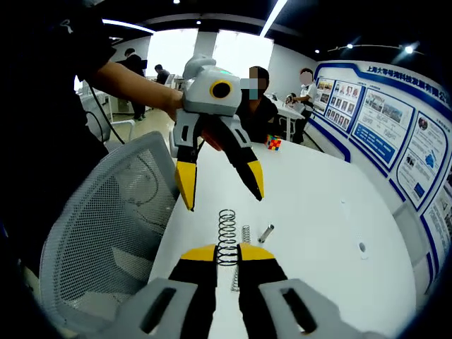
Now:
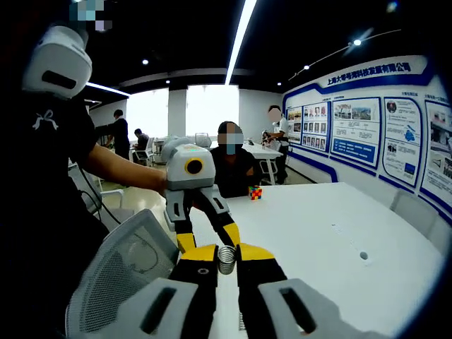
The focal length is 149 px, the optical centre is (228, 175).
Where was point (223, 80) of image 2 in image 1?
[258, 32]
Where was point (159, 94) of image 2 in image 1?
[187, 34]
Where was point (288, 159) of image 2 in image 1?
[308, 125]
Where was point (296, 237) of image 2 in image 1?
[305, 200]
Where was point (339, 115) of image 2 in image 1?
[370, 103]
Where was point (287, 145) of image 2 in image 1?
[310, 111]
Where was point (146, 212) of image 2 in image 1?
[155, 135]
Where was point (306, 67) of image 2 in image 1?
[349, 45]
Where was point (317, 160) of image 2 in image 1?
[335, 137]
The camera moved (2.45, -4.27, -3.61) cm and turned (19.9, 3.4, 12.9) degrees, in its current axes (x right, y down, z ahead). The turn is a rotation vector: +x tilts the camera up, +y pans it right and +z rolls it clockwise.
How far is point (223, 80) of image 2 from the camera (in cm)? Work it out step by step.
Same point in image 1: (258, 32)
Lens distortion: too large to triangulate
Estimated depth ≈ 405.4 cm
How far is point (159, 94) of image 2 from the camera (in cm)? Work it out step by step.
Same point in image 1: (187, 34)
Lens distortion: too large to triangulate
Estimated depth ≈ 412.9 cm
